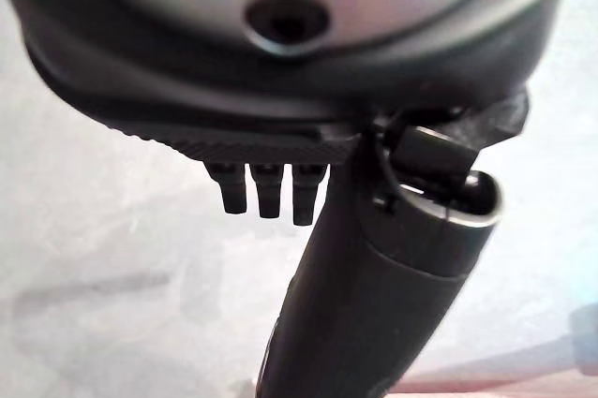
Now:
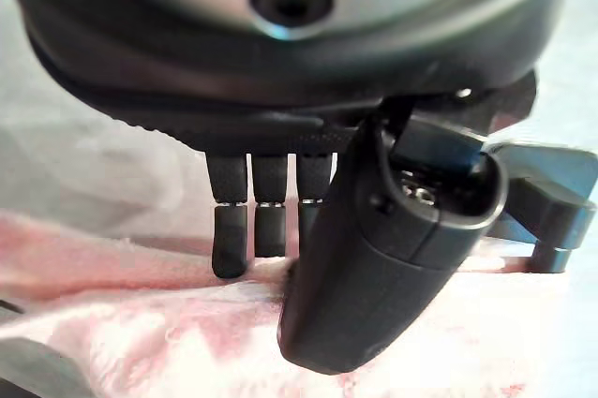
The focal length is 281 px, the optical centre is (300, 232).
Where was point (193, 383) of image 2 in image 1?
out of view
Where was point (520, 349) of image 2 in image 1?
out of view
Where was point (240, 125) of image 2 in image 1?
on the gripper
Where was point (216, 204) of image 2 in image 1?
moved
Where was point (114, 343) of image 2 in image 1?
out of view
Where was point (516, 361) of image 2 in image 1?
out of view
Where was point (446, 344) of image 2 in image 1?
out of view
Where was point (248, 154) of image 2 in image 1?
on the gripper
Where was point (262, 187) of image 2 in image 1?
on the gripper
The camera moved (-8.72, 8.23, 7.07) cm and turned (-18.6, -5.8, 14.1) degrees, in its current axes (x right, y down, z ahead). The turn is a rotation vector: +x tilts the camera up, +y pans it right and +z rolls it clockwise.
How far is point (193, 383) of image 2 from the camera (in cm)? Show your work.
Match in image 1: out of view, so can't triangulate
Depth ≈ 15.7 cm
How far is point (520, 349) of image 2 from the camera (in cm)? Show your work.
Match in image 1: out of view, so can't triangulate
Depth ≈ 16.5 cm
